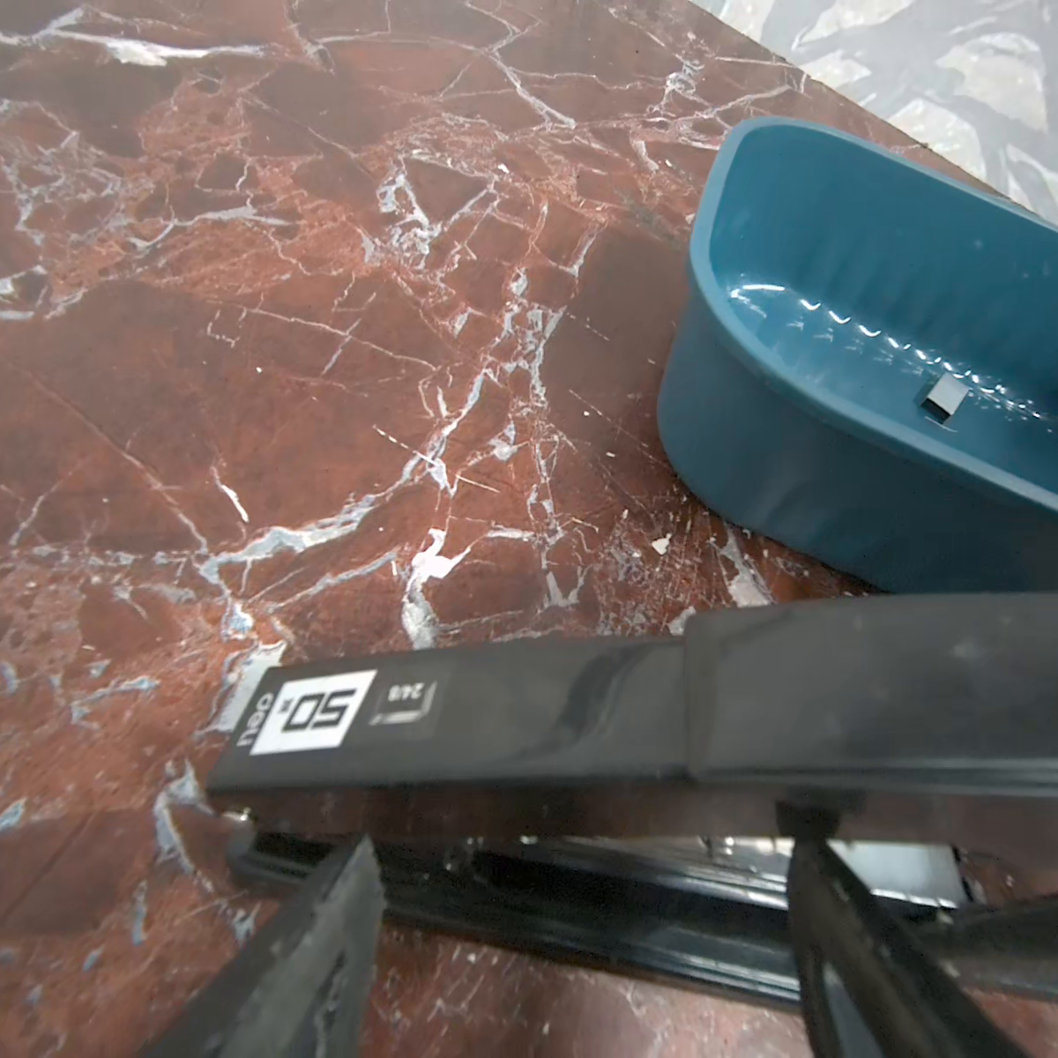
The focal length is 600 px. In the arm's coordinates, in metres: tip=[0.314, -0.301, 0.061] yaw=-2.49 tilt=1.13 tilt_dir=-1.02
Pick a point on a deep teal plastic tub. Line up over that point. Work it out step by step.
Deep teal plastic tub: at (876, 280)
Where the gripper would land: (540, 902)
Offset right in the picture ≈ 0.142 m
Offset up in the picture ≈ 0.225 m
Picture right, in the arm's axes = (cos(yaw), sin(yaw)) = (cos(-2.49), sin(-2.49)) = (-0.795, -0.606)
Picture up, in the arm's axes = (-sin(yaw), cos(yaw)) = (0.606, -0.795)
Move = offset right × picture right + offset up × picture up = 0.142 × (-0.795, -0.606) + 0.225 × (0.606, -0.795) = (0.023, -0.265) m
Goal = tip + move = (0.314, -0.301) + (0.023, -0.265) = (0.337, -0.566) m
Length of the move = √(0.023² + (-0.265)²) = 0.266 m
Already lined up (within 0.02 m)? 0.266 ≥ 0.02, so no
